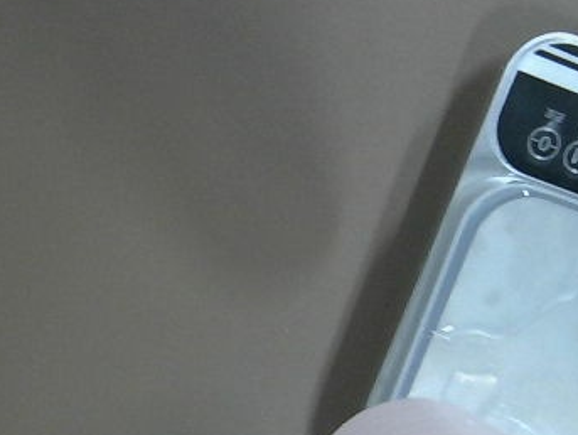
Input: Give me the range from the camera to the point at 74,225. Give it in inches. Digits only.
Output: 11.5
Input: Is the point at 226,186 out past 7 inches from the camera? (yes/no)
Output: Yes.
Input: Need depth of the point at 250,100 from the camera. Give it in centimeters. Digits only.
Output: 29.1
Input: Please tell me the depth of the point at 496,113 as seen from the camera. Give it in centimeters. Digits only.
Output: 28.0
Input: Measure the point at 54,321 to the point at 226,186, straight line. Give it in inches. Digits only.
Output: 3.3
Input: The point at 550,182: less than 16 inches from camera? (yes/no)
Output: Yes.
